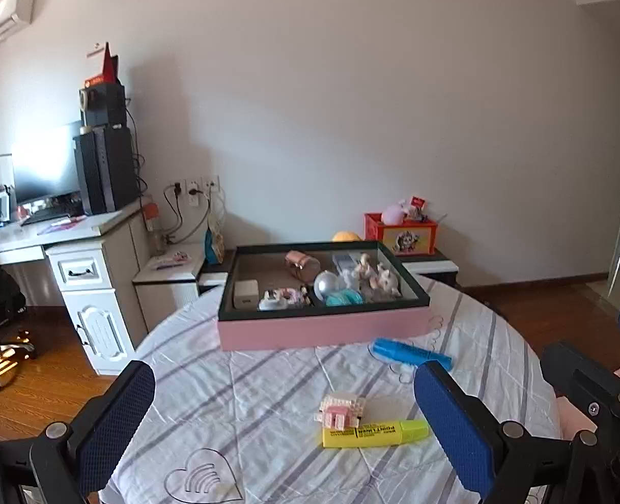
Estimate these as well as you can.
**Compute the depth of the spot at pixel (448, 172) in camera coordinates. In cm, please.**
I'd estimate 161 cm.

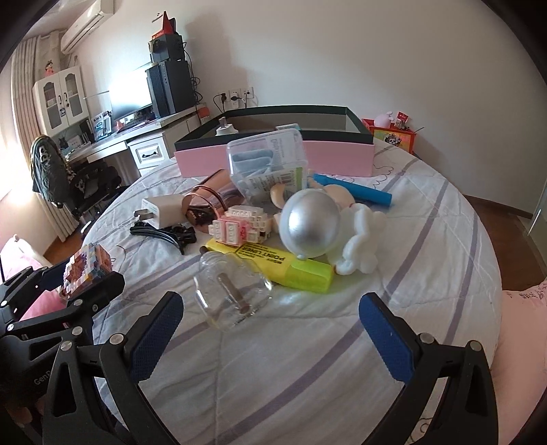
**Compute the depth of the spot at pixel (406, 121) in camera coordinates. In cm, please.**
I'd estimate 105 cm.

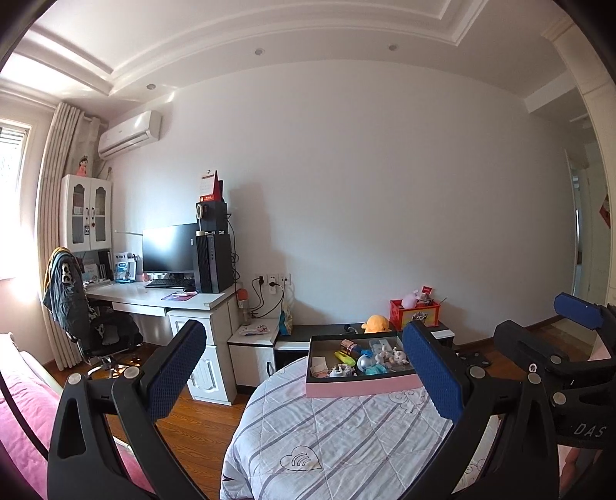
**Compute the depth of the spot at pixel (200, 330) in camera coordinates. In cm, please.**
I'd estimate 11 cm.

